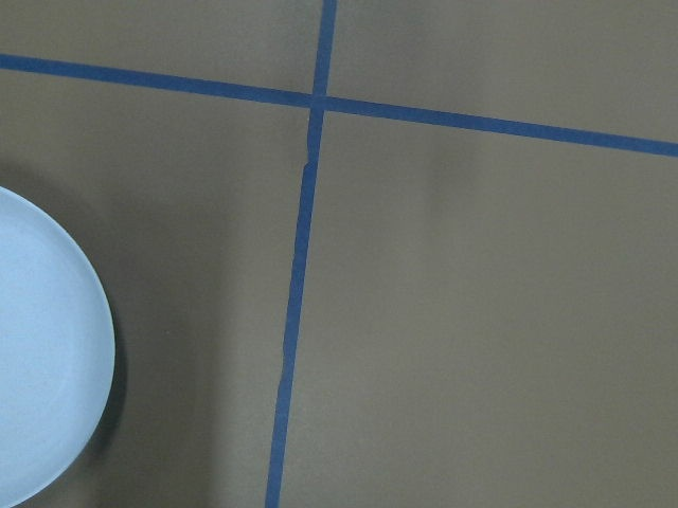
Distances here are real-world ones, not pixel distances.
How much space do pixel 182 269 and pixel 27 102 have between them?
0.510 ft

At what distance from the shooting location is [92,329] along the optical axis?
337mm

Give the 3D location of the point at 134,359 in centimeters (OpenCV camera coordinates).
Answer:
(-14.7, 7.7, 34.9)

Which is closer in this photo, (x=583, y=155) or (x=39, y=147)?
(x=39, y=147)

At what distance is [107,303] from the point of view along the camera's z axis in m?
0.331

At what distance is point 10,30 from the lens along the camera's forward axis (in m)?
0.331

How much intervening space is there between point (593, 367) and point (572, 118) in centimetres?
19.3

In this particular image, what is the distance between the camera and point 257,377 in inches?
14.05

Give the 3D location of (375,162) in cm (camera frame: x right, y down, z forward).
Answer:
(2.7, -6.6, 35.7)

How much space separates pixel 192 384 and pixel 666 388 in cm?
36.7

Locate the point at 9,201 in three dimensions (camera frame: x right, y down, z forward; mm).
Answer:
(-216, -33, 319)

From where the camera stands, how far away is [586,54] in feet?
1.206

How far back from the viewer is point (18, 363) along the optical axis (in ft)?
1.111

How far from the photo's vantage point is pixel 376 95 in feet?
1.165

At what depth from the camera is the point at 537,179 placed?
36.9 centimetres

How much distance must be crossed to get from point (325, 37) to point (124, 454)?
33.3 cm

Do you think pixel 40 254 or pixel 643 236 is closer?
pixel 40 254

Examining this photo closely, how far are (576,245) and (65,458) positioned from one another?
399 mm

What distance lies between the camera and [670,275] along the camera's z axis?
382mm

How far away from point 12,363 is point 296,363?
7.75 inches
